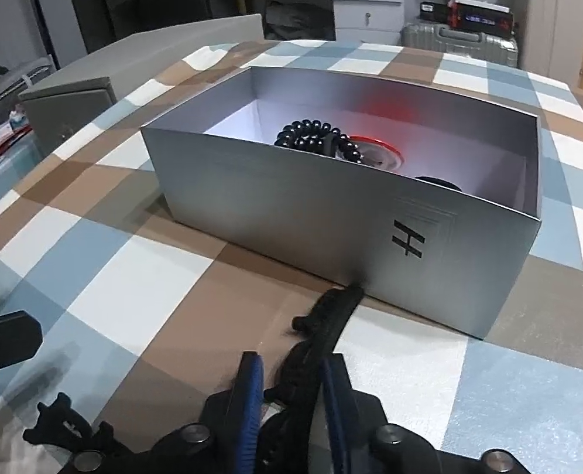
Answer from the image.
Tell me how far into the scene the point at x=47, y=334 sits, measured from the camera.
Close to 157 mm.
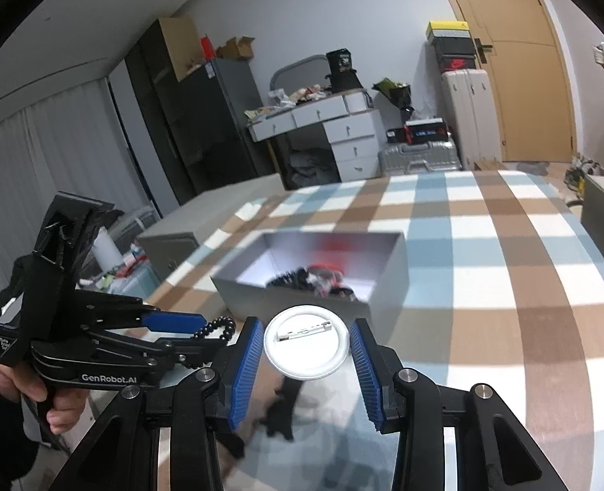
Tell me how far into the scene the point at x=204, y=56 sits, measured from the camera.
Close to 1906 mm.
